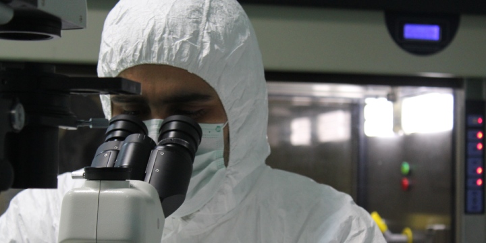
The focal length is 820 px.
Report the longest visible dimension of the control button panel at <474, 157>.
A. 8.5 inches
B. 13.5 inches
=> A
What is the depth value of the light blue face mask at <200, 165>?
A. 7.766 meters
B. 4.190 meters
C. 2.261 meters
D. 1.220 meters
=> D
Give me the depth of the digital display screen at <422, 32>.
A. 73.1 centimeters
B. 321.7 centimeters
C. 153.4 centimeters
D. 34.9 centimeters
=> C
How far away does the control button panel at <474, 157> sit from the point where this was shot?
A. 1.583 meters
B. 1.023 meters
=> A
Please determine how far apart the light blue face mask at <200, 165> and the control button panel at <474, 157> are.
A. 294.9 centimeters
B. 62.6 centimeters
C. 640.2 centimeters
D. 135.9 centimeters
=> B
